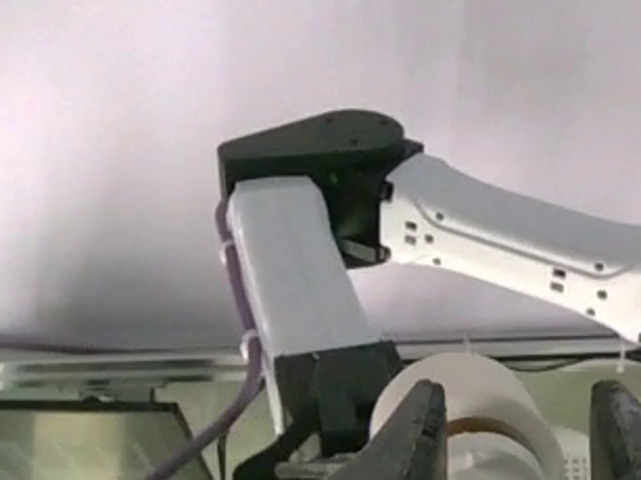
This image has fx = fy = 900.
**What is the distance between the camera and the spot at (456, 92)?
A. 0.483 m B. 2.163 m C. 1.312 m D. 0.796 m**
D.

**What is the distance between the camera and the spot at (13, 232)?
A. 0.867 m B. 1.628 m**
A.

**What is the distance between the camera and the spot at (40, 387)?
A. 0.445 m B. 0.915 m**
B.

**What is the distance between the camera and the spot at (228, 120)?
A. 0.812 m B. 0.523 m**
A.

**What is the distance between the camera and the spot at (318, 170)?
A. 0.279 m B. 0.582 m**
B.

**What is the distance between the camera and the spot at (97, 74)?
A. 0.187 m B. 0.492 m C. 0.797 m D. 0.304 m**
C.

